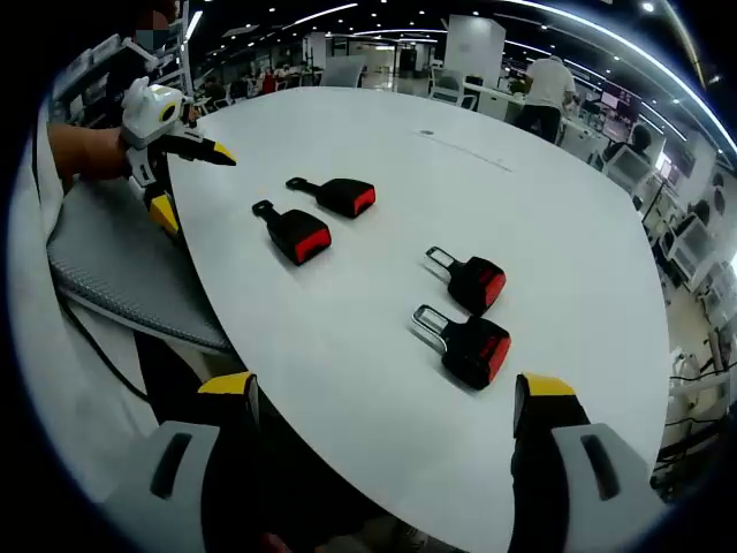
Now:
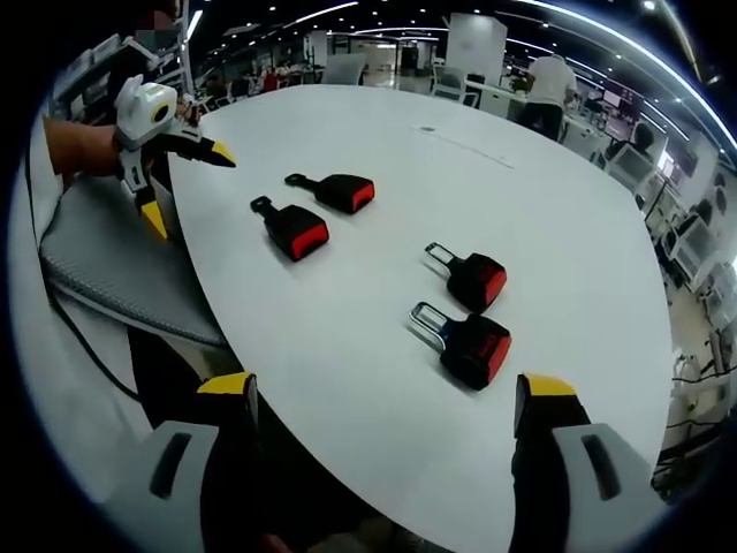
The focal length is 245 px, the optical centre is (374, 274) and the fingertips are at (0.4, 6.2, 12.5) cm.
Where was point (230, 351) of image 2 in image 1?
[235, 355]
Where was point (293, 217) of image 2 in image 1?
[295, 221]
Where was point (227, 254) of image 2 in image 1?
[231, 256]
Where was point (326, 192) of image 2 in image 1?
[327, 197]
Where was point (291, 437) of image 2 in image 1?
[296, 436]
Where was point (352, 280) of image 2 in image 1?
[355, 286]
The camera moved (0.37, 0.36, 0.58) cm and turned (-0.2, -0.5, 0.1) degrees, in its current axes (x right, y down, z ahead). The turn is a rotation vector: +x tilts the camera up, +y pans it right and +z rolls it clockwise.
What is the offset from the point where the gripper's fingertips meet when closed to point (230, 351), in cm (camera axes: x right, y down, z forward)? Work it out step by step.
Same point in image 1: (235, 355)
Lens distortion: too large to triangulate
Depth ≈ 18.6 cm
Right of the camera ≈ -13.0 cm
Down from the camera ≈ 7.0 cm
From the fingertips = (right, down, depth) − fingertips = (-13.0, 7.0, 18.6) − (0.4, 6.2, 12.5) = (-13.4, 0.8, 6.1) cm
Is that point where the fingertips would close? no
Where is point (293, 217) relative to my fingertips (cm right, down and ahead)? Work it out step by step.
Same point in image 1: (295, 221)
Lens distortion: small
Corrected for the turn = (295, 221) rotated by (0.2, 0.5, -0.1) degrees = (297, 220)
Shift in x = 297 − 293 = 4 px, too small to triangulate
Depth ≈ 26.1 cm
Right of the camera ≈ -9.2 cm
Down from the camera ≈ -6.5 cm
From the fingertips = (right, down, depth) − fingertips = (-9.2, -6.5, 26.1) − (0.4, 6.2, 12.5) = (-9.6, -12.7, 13.6) cm
Is that point where the fingertips would close? no
